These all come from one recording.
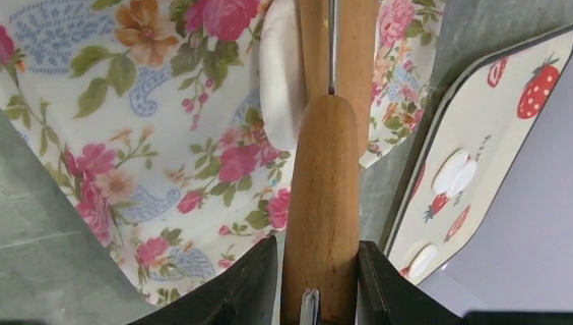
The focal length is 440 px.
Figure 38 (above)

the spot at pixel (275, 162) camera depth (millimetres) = 252
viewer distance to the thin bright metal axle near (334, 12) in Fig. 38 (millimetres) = 168
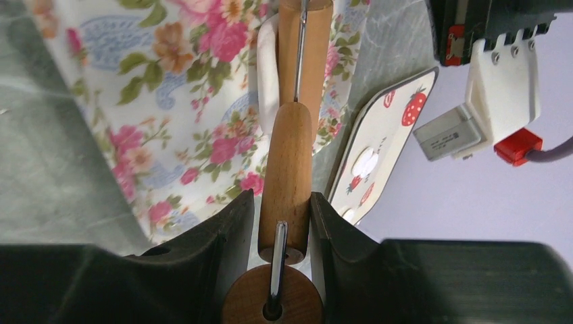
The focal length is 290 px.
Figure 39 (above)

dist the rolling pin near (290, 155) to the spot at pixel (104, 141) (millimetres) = 85
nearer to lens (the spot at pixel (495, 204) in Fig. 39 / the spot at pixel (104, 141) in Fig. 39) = spot at pixel (104, 141) in Fig. 39
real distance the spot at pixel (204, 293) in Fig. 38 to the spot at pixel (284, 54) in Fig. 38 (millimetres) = 132
